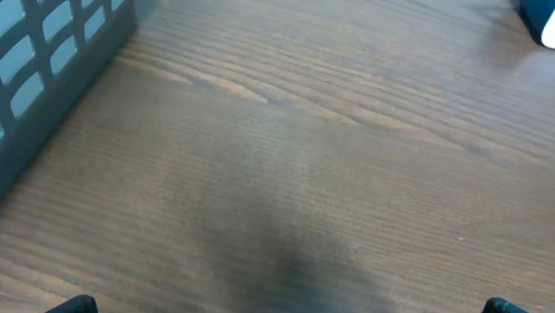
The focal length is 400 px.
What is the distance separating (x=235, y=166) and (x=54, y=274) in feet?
0.387

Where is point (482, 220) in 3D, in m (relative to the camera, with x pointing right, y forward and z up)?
(0.138, 0.262, -0.043)

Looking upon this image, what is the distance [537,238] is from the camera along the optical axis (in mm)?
259

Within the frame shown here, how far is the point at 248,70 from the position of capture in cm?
32.4

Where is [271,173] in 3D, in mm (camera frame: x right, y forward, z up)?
(-4, 261, -11)

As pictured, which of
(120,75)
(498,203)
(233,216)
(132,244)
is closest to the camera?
(132,244)

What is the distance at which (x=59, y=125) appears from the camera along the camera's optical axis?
0.259m

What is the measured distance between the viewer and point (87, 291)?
0.641 feet

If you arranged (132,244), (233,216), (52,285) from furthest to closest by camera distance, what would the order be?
(233,216) → (132,244) → (52,285)

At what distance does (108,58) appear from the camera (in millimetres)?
296

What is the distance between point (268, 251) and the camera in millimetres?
225

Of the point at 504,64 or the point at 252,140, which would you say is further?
the point at 504,64

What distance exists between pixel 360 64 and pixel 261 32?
0.093m

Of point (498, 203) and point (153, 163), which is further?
point (498, 203)

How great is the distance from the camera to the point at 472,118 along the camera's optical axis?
0.330 m

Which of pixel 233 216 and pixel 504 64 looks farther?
pixel 504 64

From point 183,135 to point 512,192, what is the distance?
238mm

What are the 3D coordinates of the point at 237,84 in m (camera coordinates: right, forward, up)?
(-0.031, 0.312, 0.056)

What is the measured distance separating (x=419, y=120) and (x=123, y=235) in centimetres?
23.3

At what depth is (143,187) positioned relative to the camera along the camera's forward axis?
0.785 feet

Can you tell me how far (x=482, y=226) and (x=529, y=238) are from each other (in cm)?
3.4

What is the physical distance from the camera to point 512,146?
0.315 meters

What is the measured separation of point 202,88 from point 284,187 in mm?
104
